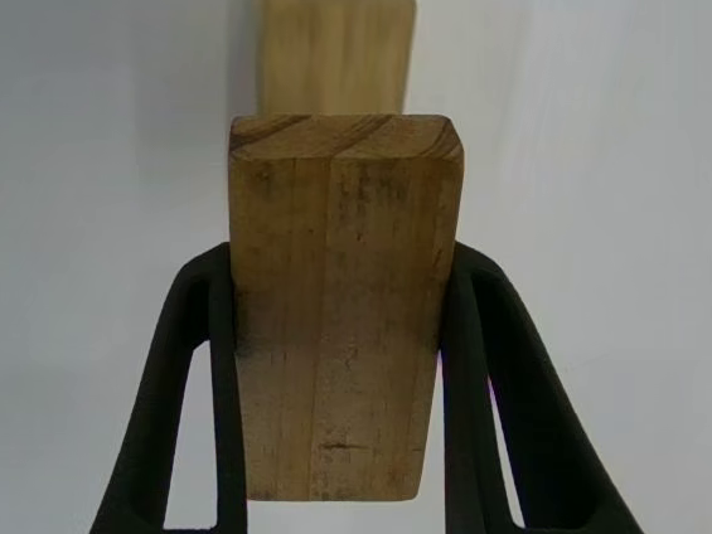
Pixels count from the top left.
How far off is the point at (199, 100) from whoever took this picture? [inches] Tell me briefly. -> Around 9.2in.
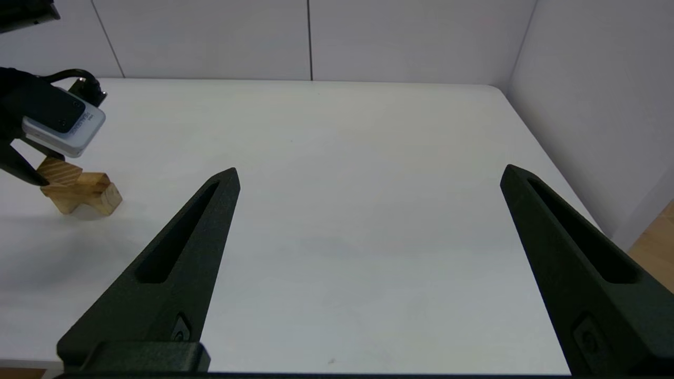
How far off is the point at (335, 316) from whoever took this picture? [inches] Tell me briefly. -> Around 11.9in.
